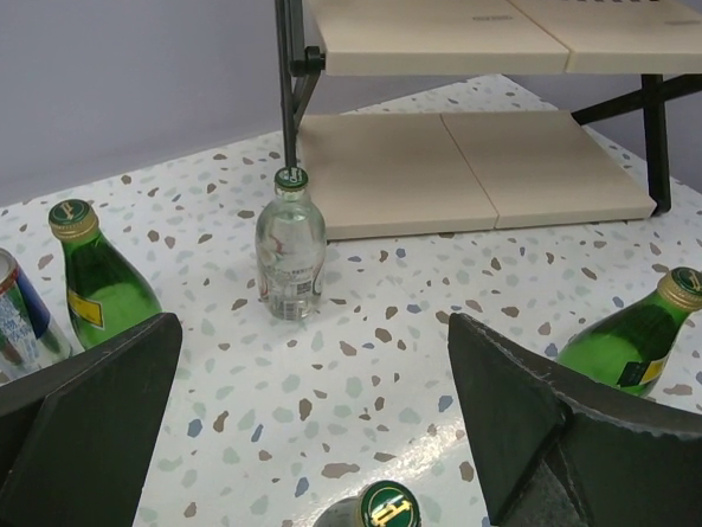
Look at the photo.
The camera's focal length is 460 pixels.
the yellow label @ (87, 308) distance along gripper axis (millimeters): 112
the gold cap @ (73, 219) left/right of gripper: left
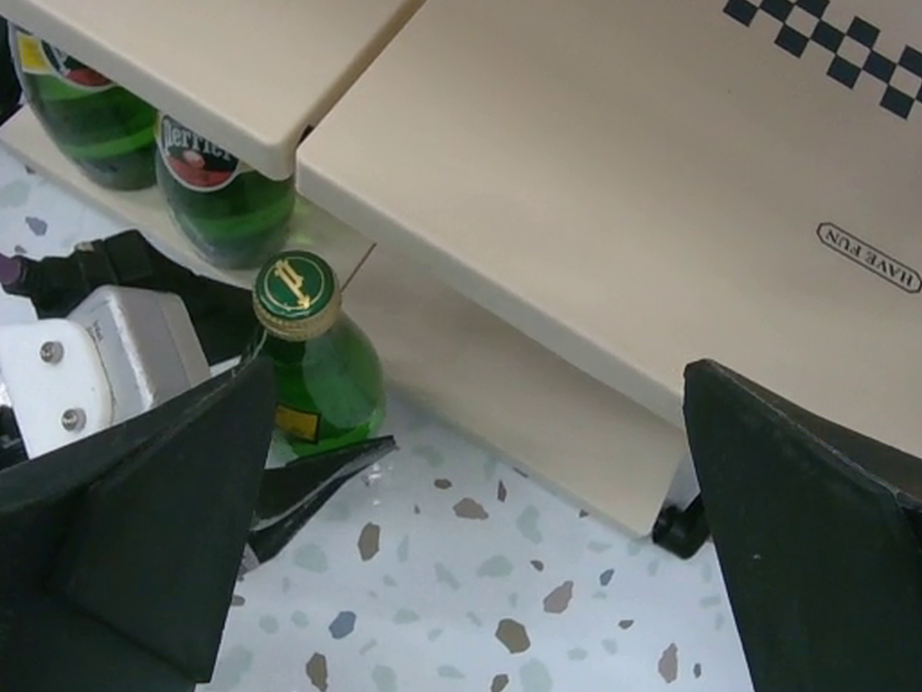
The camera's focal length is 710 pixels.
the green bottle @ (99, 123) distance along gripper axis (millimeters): 216
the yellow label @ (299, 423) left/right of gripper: left
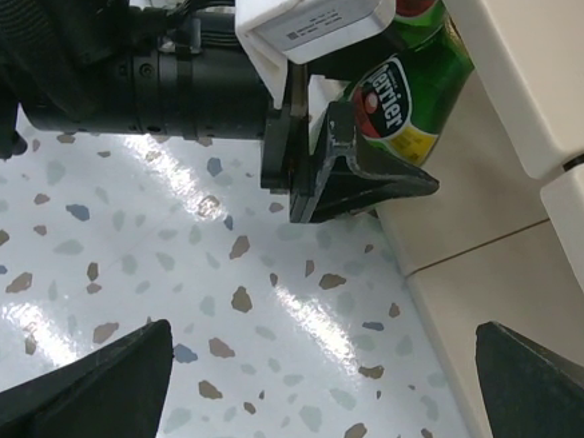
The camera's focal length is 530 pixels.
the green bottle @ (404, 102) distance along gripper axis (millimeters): 148
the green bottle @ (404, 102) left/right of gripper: right
